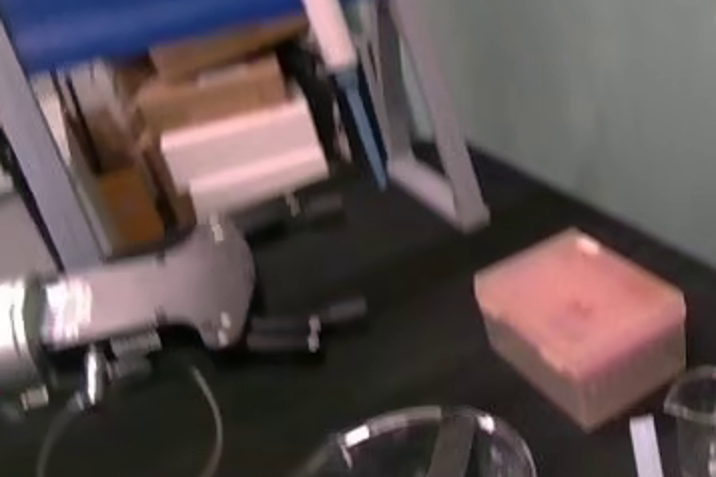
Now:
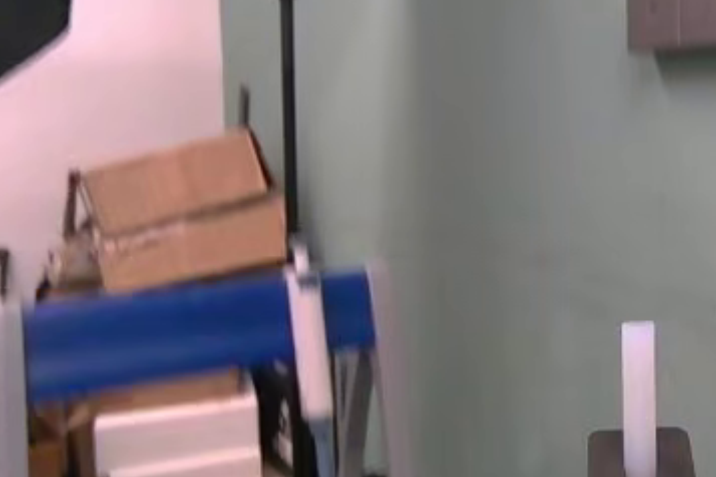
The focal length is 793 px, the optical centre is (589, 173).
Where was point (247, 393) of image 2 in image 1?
[297, 100]
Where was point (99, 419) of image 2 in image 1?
[164, 138]
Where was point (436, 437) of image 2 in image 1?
[485, 113]
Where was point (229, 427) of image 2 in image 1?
[287, 133]
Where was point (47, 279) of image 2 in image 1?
hidden
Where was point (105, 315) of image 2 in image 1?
out of view
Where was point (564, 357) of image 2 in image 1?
[601, 6]
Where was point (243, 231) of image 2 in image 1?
out of view
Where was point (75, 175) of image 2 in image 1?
out of view
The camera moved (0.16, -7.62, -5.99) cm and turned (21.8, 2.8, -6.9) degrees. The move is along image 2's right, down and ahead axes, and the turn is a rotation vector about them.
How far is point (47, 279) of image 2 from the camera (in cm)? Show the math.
Same point in image 1: hidden, so can't triangulate
Estimated depth: about 209.4 cm
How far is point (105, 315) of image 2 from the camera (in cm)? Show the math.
Same point in image 1: out of view, so can't triangulate
Estimated depth: about 58.3 cm
